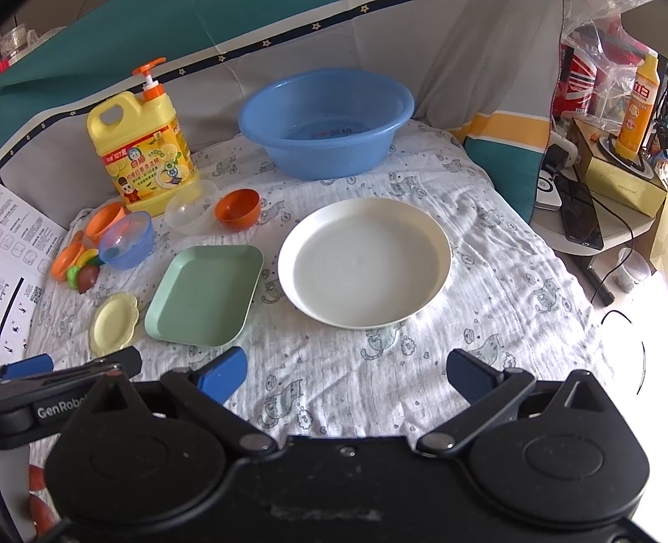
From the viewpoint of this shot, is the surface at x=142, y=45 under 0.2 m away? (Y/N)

N

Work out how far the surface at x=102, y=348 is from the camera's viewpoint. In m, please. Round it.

0.30 m, roughly.

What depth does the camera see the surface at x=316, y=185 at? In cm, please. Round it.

Roughly 45 cm from the viewpoint.

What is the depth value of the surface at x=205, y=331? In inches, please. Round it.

12 in or so.

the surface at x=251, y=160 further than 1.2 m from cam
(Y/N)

N

